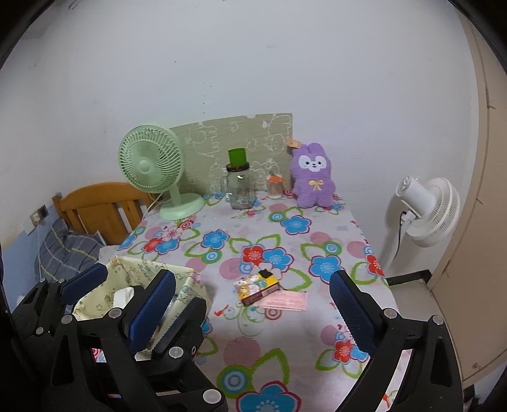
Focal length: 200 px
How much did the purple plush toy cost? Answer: I can't tell its price from the photo.
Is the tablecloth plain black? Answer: No, it has a colourful flower pattern.
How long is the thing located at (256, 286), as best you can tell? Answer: Roughly 74 mm.
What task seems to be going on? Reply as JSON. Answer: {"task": "unclear; possibly tidying or picking up items on a table"}
